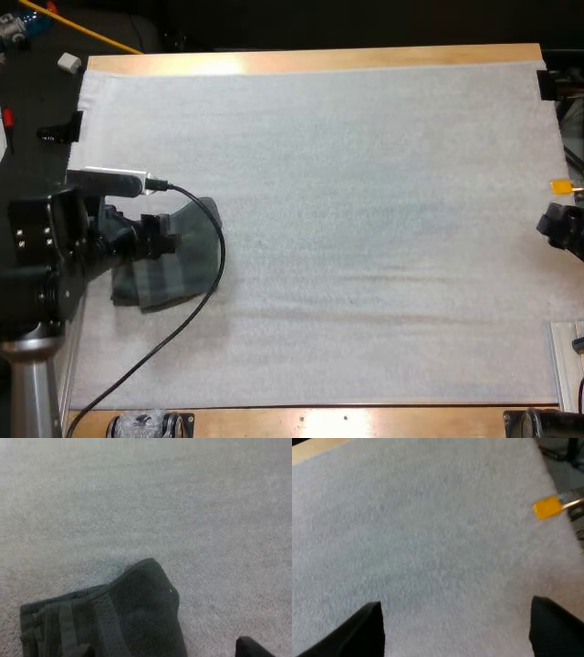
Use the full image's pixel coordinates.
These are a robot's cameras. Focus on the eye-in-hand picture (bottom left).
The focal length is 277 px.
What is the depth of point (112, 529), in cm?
45.3
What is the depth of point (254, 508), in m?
0.475
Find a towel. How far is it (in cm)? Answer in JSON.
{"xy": [136, 611], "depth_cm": 35.5}
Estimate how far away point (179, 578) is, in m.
0.414
